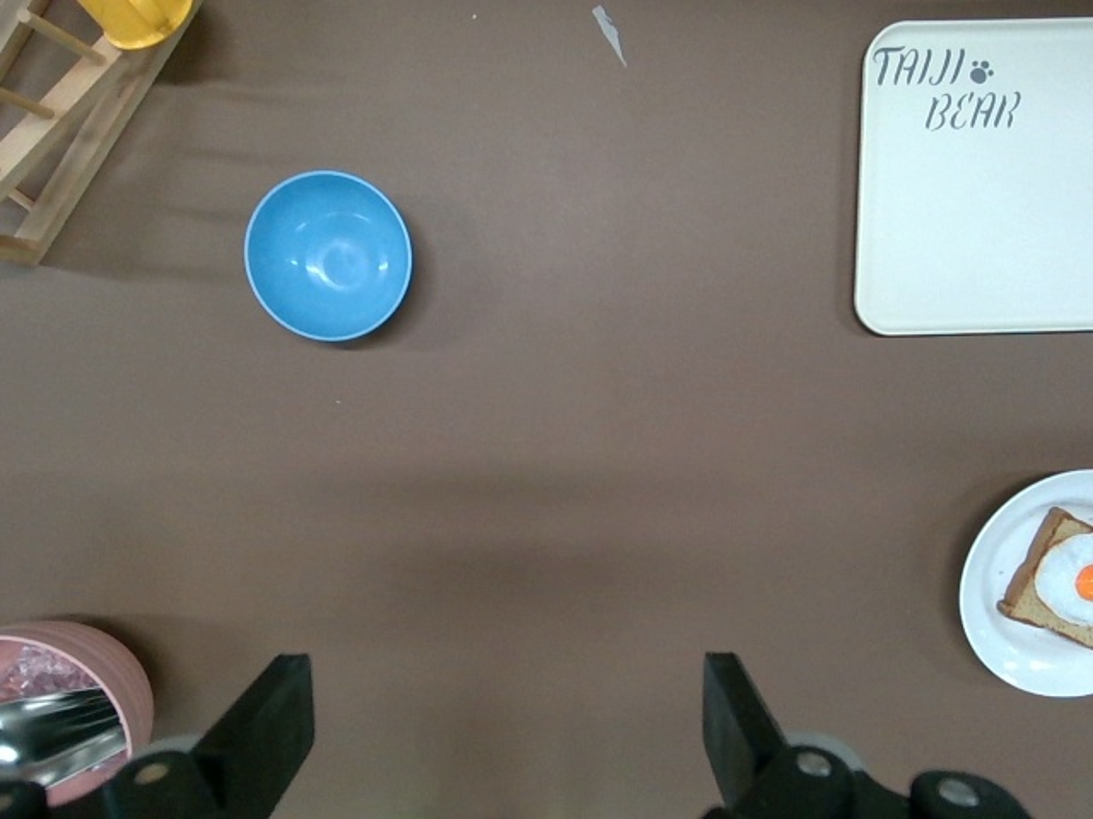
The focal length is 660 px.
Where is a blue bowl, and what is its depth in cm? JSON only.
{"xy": [328, 256], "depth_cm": 56.6}
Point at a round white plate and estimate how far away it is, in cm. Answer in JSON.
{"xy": [1037, 661], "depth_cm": 63.1}
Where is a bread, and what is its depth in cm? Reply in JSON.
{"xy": [1022, 604], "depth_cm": 60.3}
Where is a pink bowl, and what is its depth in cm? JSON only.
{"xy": [81, 644], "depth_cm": 55.5}
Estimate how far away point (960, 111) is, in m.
0.575
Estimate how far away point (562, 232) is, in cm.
58.2
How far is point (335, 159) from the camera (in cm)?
56.9
